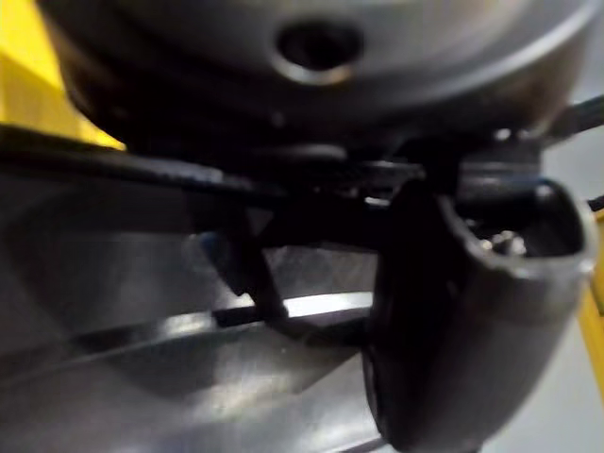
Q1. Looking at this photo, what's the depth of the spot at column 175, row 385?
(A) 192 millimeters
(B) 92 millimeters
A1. (B) 92 millimeters

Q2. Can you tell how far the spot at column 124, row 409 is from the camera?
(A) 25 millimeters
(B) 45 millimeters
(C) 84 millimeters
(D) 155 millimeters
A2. (C) 84 millimeters

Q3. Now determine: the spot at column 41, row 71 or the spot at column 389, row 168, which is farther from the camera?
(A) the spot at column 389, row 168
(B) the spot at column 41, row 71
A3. (B) the spot at column 41, row 71

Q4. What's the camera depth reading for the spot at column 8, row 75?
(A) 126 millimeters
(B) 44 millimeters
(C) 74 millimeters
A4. (A) 126 millimeters

